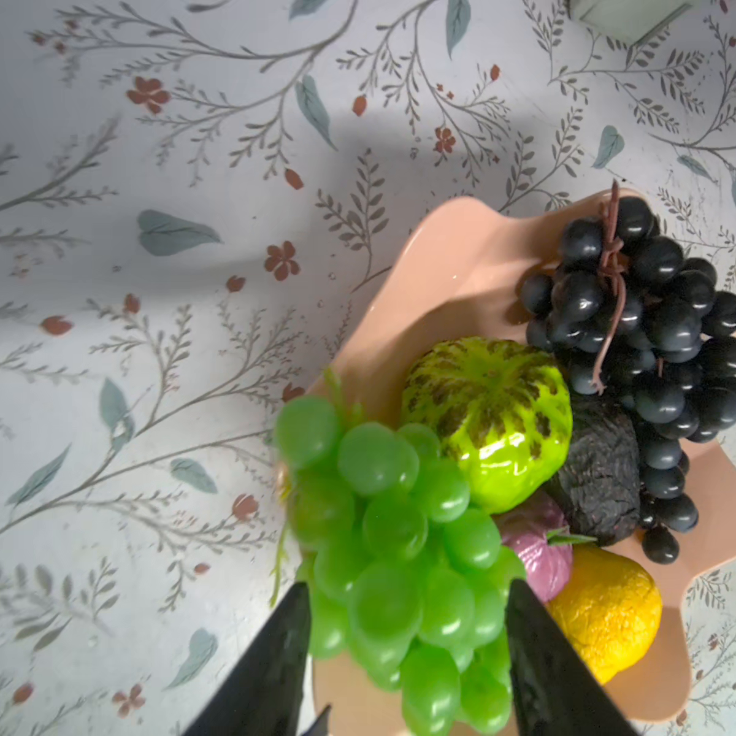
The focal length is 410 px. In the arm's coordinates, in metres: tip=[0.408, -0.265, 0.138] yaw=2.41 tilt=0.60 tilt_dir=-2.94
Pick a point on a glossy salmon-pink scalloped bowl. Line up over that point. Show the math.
Glossy salmon-pink scalloped bowl: pixel (469, 254)
Where the gripper would land: (393, 584)
Offset right in the image ≈ 0.058 m
Offset up in the image ≈ 0.097 m
Image right, in the arm's axes = (cos(yaw), sin(yaw)) = (cos(2.41), sin(2.41)) = (-0.744, 0.668)
Image up, in the arm's axes = (-sin(yaw), cos(yaw)) = (-0.668, -0.744)
Move = offset right × image right + offset up × image up = 0.058 × (-0.744, 0.668) + 0.097 × (-0.668, -0.744) = (-0.108, -0.033) m
Goal = tip + move = (0.408, -0.265) + (-0.108, -0.033) = (0.300, -0.298) m
Length of the move = √((-0.108)² + (-0.033)²) = 0.113 m
Lined up already (within 0.02 m)? 0.113 ≥ 0.02, so no
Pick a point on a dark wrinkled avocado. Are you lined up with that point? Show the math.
Dark wrinkled avocado: pixel (592, 486)
Where the gripper would land: (393, 584)
Offset right in the image ≈ 0.118 m
Offset up in the image ≈ -0.001 m
Image right, in the arm's axes = (cos(yaw), sin(yaw)) = (cos(2.41), sin(2.41)) = (-0.744, 0.668)
Image up, in the arm's axes = (-sin(yaw), cos(yaw)) = (-0.668, -0.744)
Move = offset right × image right + offset up × image up = 0.118 × (-0.744, 0.668) + (-0.001) × (-0.668, -0.744) = (-0.087, 0.080) m
Goal = tip + move = (0.408, -0.265) + (-0.087, 0.080) = (0.321, -0.185) m
Length of the move = √((-0.087)² + 0.080²) = 0.118 m
Lined up (within 0.02 m)? 0.118 ≥ 0.02, so no
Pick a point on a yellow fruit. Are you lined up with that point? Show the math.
Yellow fruit: pixel (608, 609)
Where the gripper would land: (393, 584)
Offset right in the image ≈ 0.120 m
Offset up in the image ≈ -0.052 m
Image right, in the arm's axes = (cos(yaw), sin(yaw)) = (cos(2.41), sin(2.41)) = (-0.744, 0.668)
Image up, in the arm's axes = (-sin(yaw), cos(yaw)) = (-0.668, -0.744)
Move = offset right × image right + offset up × image up = 0.120 × (-0.744, 0.668) + (-0.052) × (-0.668, -0.744) = (-0.055, 0.119) m
Goal = tip + move = (0.408, -0.265) + (-0.055, 0.119) = (0.353, -0.146) m
Length of the move = √((-0.055)² + 0.119²) = 0.131 m
Lined up (within 0.02 m)? 0.131 ≥ 0.02, so no
